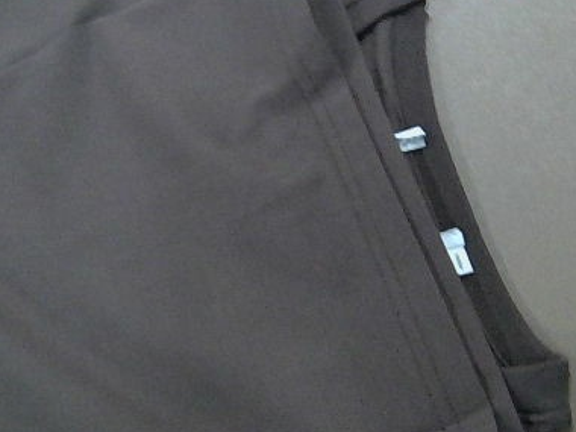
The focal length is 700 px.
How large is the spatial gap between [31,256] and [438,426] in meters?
0.217

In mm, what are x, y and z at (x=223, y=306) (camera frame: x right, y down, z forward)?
(-29, 41, 314)

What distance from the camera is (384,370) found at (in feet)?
0.932

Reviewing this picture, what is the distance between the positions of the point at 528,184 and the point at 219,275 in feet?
0.457

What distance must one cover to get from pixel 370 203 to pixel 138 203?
11.5 centimetres

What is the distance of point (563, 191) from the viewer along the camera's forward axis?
27.9cm

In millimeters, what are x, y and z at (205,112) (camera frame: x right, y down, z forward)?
(-40, -50, 342)

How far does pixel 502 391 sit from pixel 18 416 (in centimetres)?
22.4

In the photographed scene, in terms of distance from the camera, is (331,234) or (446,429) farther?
(331,234)

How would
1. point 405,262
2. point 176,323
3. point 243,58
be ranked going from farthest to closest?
point 243,58, point 176,323, point 405,262

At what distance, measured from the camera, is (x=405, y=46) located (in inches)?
12.46

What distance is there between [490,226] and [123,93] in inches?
7.67

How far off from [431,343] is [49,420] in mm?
183

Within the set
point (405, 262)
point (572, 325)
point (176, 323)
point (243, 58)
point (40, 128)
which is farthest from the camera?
point (40, 128)

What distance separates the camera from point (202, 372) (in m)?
0.310

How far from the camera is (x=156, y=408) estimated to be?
0.313 m

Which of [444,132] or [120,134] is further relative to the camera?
[120,134]

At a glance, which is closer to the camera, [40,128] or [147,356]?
[147,356]

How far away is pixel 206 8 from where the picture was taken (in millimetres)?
357

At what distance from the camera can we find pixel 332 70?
32.5 cm

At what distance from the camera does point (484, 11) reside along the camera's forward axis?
1.011 ft

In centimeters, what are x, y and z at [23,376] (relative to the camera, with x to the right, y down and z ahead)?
(-12.9, 7.8, 33.9)

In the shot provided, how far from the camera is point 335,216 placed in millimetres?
307
